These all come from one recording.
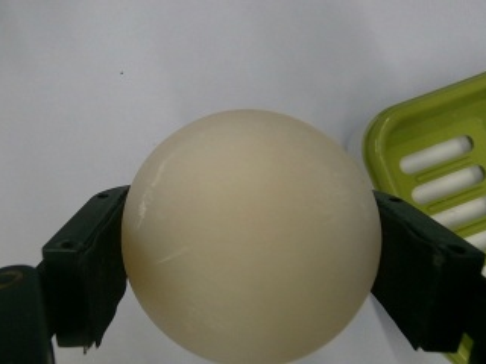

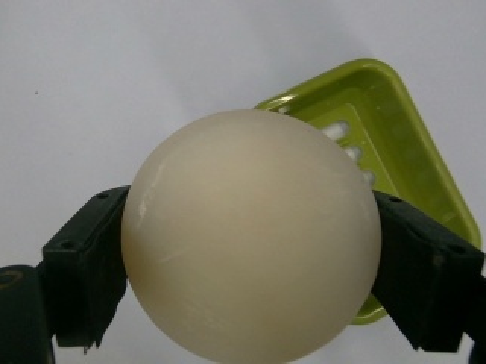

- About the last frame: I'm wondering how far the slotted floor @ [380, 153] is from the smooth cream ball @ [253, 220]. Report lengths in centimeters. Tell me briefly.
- About 15.9 cm apart.
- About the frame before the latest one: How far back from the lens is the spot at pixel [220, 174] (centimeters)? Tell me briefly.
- I'd say 7.3 cm.
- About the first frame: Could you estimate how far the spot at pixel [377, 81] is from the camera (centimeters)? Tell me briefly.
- It's roughly 19.6 cm from the lens.
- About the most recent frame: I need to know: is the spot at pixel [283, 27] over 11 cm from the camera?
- Yes
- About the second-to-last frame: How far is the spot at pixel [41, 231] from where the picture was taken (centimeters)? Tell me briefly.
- I'd say 17.8 cm.
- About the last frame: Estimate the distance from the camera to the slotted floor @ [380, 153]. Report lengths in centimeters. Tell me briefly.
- It's roughly 20.9 cm from the lens.
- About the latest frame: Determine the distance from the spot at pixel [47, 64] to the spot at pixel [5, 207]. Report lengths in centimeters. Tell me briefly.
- Around 9.5 cm, point to point.
